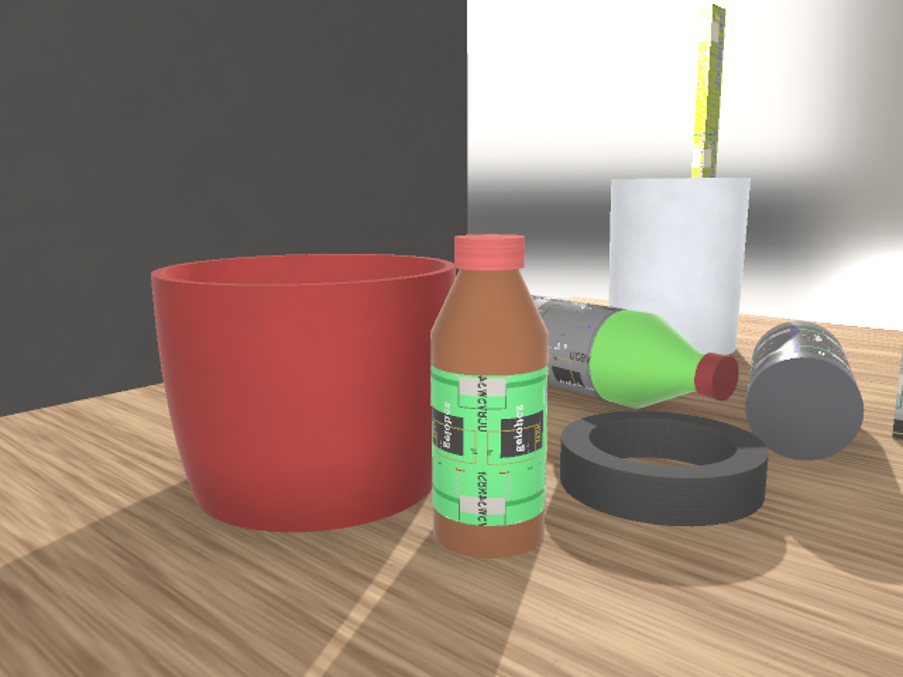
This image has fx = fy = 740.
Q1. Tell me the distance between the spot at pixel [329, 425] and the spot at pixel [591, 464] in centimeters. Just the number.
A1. 13.0

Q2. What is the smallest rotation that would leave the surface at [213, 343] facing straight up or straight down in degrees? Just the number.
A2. 89

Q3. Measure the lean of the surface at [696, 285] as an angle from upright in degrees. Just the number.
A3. 1

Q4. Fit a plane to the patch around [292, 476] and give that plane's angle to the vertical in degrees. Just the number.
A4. 10

